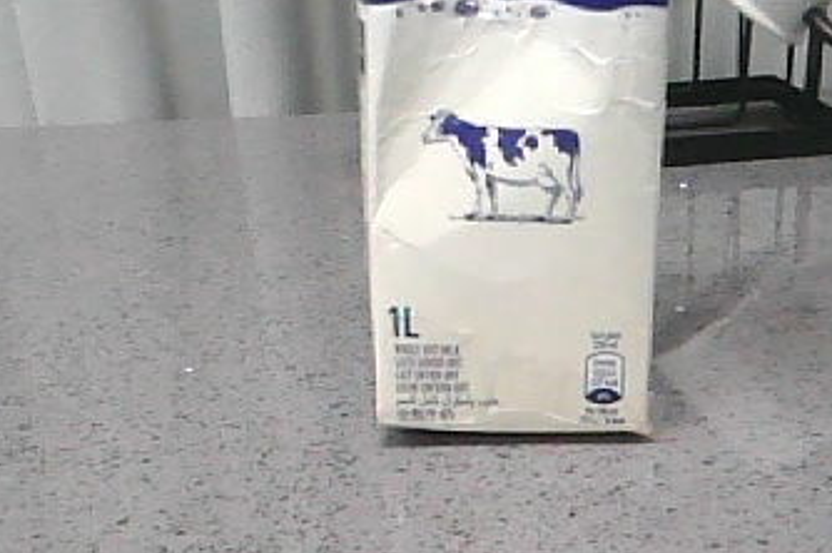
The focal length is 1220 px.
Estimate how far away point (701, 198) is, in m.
0.547
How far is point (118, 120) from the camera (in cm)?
75.5
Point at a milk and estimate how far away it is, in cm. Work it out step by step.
Location: (516, 11)
Endpoints: (364, 165), (658, 165)
Size in pixels = 658 - 364 = 294 px
True size ≈ 7.2 cm
Depth = focal length * true size / size in pixels = 1220 * 7.2 / 294 = 29.9 cm
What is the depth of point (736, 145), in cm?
60.0
